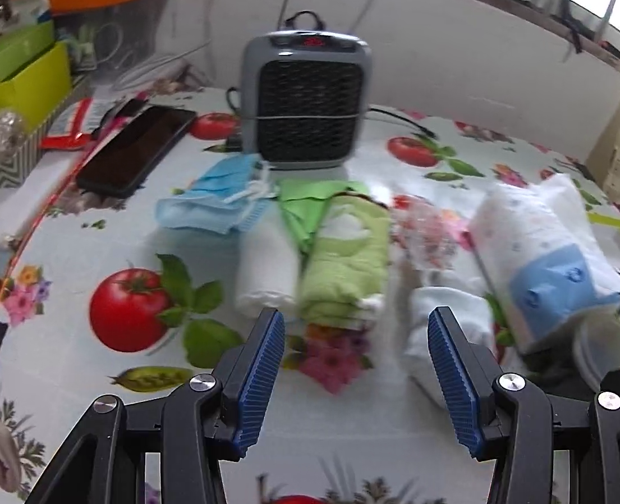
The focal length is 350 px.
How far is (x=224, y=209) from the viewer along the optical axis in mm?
236

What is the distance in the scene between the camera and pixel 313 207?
0.268m

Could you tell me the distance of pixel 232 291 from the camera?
0.781 feet

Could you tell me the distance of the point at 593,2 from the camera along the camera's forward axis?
0.390m

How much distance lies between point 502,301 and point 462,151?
0.250 metres

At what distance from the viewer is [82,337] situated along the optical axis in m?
0.195

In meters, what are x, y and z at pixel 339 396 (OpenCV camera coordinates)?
(0.016, 0.088, 0.197)

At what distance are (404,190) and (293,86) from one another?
0.155 metres

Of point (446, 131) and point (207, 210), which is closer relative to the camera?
point (207, 210)

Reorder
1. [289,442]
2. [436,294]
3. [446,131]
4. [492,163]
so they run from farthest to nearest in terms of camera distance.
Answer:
[446,131] → [492,163] → [436,294] → [289,442]

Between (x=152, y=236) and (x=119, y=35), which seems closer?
(x=152, y=236)

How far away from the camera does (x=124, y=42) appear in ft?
1.452

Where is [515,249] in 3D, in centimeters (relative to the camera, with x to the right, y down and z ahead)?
(15.5, 0.0, 22.8)

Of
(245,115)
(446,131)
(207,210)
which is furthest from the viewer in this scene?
(446,131)

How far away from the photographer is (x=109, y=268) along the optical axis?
233 millimetres

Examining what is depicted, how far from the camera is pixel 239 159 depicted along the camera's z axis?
0.254m

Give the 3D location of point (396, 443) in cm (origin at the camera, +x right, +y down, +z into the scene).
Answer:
(4.8, 11.5, 17.9)

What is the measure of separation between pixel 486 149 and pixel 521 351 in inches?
12.96

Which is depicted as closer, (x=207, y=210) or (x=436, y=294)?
(x=436, y=294)

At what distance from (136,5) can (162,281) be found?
49.3cm

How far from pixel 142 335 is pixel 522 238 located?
0.915 ft

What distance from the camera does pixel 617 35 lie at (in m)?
0.420

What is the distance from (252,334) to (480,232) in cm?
24.7
